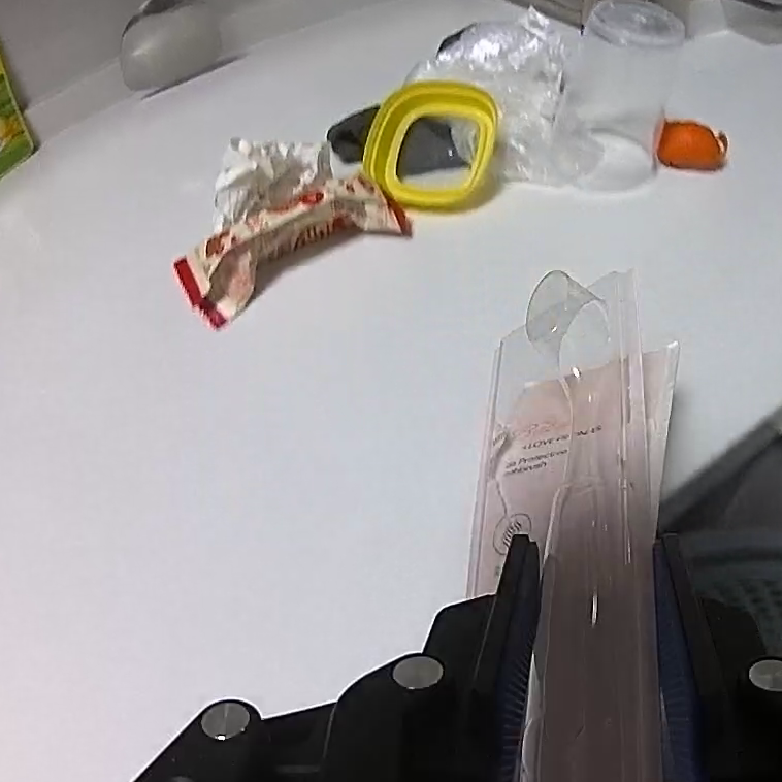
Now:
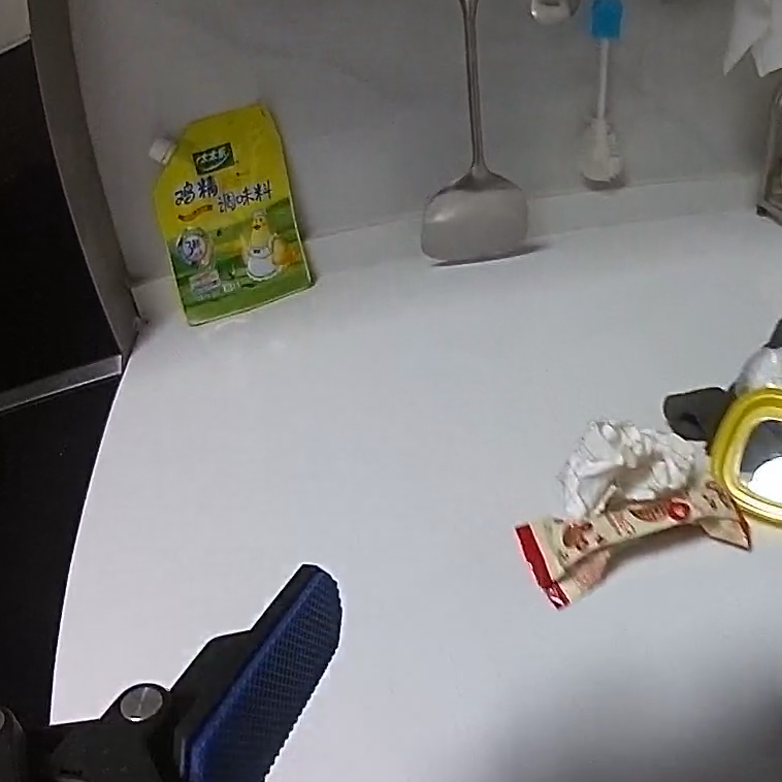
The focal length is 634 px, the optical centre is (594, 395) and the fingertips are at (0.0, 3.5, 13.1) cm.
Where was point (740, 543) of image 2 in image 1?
[394, 229]
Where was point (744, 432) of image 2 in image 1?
[398, 133]
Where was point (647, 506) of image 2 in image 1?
[284, 202]
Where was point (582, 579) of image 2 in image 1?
[236, 294]
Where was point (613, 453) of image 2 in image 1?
[247, 162]
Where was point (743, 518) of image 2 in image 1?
[397, 207]
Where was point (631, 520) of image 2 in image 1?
[266, 217]
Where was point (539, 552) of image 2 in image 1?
[193, 278]
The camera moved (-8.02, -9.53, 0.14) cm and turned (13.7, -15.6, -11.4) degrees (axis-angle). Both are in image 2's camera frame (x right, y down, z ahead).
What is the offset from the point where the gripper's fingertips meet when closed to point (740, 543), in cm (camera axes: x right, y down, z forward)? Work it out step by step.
Same point in image 1: (394, 229)
Lens distortion: too large to triangulate
Estimated depth ≈ 32.1 cm
Right of the camera ≈ 7.7 cm
Down from the camera ≈ 7.8 cm
From the fingertips = (right, down, depth) - fingertips = (7.7, 7.8, 32.1) - (0.0, 3.5, 13.1) = (7.7, 4.3, 19.0) cm
Between the fingers? no
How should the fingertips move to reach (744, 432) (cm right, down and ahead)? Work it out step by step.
Same point in image 1: (398, 133)
Lens distortion: too large to triangulate
Estimated depth ≈ 35.7 cm
Right of the camera ≈ 8.6 cm
Down from the camera ≈ 2.2 cm
From the fingertips = (right, down, depth) - fingertips = (8.6, 2.2, 35.7) - (0.0, 3.5, 13.1) = (8.6, -1.3, 22.6) cm
Between the fingers? no
